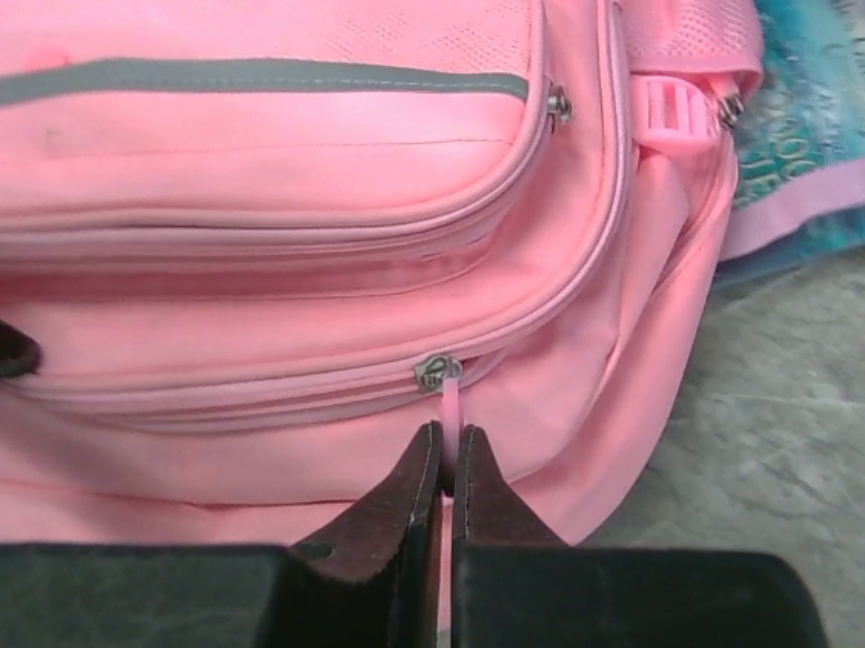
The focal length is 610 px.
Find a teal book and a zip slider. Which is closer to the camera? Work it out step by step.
Teal book: pixel (841, 99), depth ≈ 29.7 cm
Zip slider: pixel (441, 367), depth ≈ 15.7 cm
Compare the depths: 15.7 < 29.7
Closer to the camera: zip slider
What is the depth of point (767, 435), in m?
0.298
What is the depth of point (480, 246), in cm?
16.5
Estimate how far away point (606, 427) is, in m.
0.188
